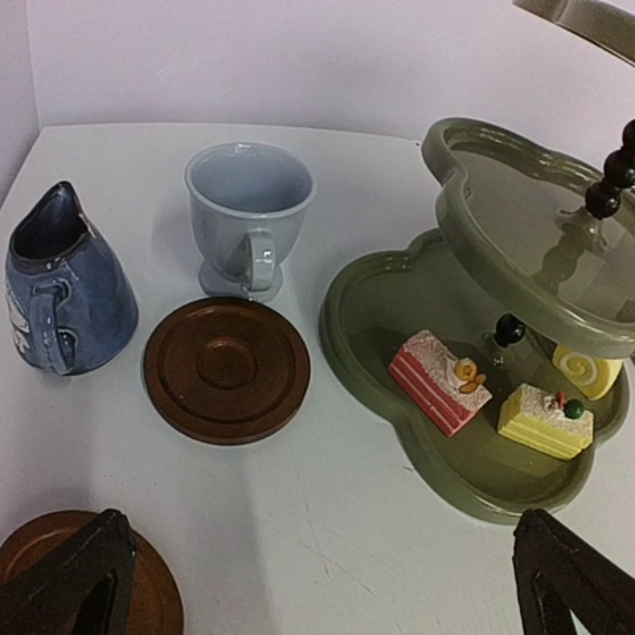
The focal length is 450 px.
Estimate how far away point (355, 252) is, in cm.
39.9
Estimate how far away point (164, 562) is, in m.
0.20
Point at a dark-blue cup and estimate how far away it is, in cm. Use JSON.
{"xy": [70, 296], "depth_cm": 22.8}
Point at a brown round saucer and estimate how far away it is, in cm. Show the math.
Pixel: (226, 364)
Opposite edges: (144, 371), (308, 371)
Size in the image = 308 − 144 = 164 px
Real size ≈ 10.7 cm
Distance from the camera = focal length × real size / size in the image = 450 × 10.7 / 164 = 29.4 cm
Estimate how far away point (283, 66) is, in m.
0.48
